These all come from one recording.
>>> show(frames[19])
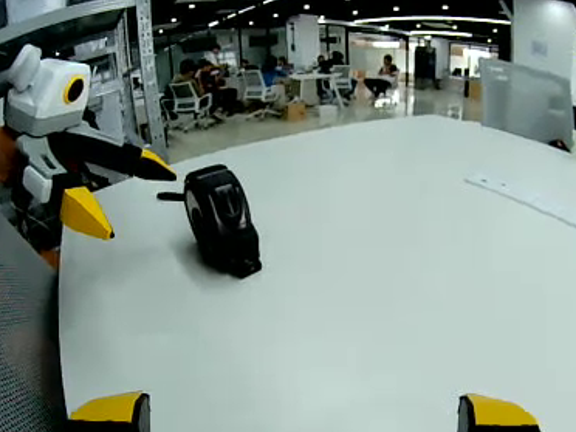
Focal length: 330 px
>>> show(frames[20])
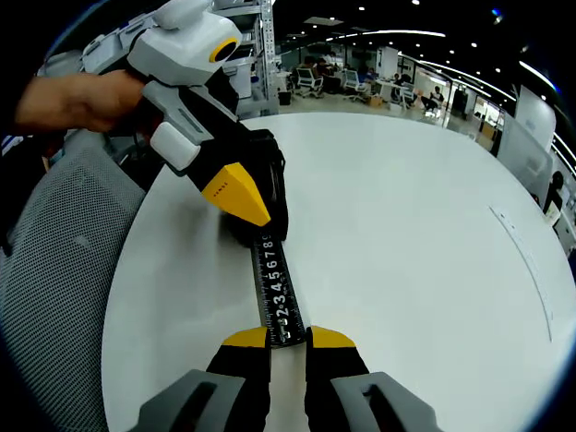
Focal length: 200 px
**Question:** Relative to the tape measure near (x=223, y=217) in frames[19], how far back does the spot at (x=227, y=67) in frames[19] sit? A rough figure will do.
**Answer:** 4.7m

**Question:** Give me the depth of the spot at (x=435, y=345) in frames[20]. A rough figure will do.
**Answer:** 0.1m

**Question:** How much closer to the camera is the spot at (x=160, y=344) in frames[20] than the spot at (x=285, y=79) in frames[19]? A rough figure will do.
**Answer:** 4.8m

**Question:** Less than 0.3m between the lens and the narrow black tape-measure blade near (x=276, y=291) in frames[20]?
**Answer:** yes

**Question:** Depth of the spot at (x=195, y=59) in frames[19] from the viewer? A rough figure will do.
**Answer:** 5.0m

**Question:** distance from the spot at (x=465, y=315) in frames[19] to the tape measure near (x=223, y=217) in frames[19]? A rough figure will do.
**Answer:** 0.2m

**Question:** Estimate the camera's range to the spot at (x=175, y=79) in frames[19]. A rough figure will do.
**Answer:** 4.8m

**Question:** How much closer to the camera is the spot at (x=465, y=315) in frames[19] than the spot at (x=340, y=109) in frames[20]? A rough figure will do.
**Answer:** 2.9m

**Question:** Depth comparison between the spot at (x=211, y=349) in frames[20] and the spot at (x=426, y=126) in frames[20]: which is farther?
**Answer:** the spot at (x=426, y=126) in frames[20]

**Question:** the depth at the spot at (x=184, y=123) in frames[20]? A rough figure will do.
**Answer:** 0.1m

